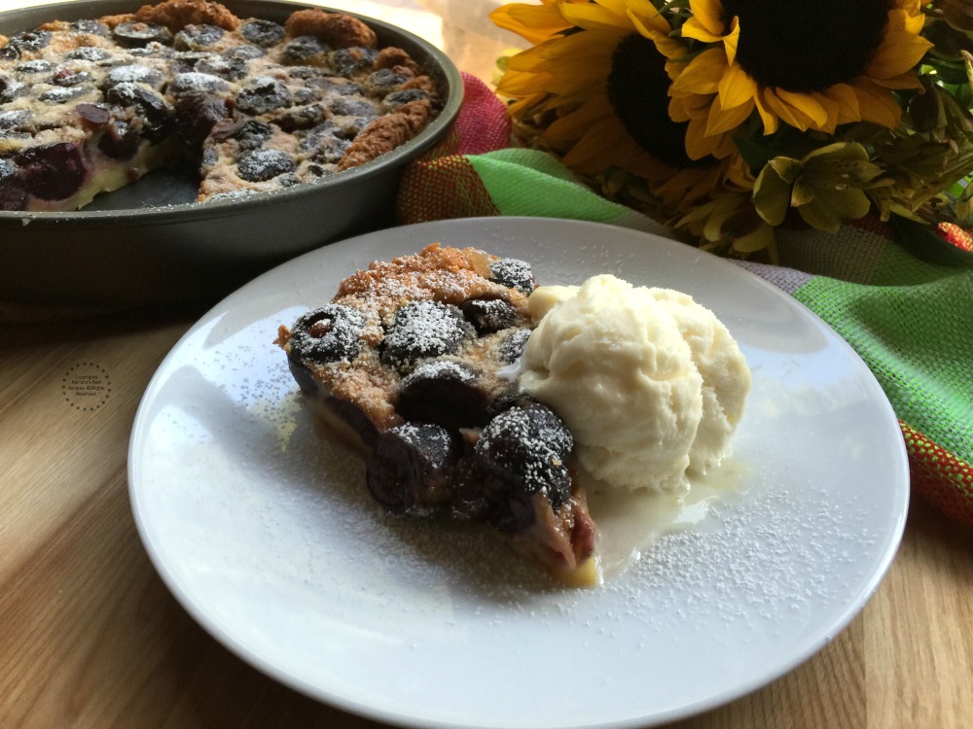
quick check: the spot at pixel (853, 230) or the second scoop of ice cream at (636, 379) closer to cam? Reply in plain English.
For the spot at pixel (853, 230) versus the second scoop of ice cream at (636, 379), closer to the camera is the second scoop of ice cream at (636, 379).
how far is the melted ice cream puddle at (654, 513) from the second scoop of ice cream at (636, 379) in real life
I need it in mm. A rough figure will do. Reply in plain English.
The Euclidean distance from the second scoop of ice cream at (636, 379) to the melted ice cream puddle at (654, 513) measures 39 mm.
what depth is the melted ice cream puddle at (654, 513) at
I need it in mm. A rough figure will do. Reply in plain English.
Looking through the camera, the melted ice cream puddle at (654, 513) is about 358 mm away.
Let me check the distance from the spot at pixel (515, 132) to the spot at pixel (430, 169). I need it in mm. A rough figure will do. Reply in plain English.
The spot at pixel (515, 132) and the spot at pixel (430, 169) sit about 66 mm from each other.
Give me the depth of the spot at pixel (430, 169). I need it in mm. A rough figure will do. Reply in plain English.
The distance between the camera and the spot at pixel (430, 169) comes out to 465 mm.
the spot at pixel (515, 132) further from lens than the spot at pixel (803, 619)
Yes
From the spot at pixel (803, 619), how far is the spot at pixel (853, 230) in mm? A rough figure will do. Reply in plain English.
Straight-line distance, the spot at pixel (803, 619) to the spot at pixel (853, 230): 177 mm.
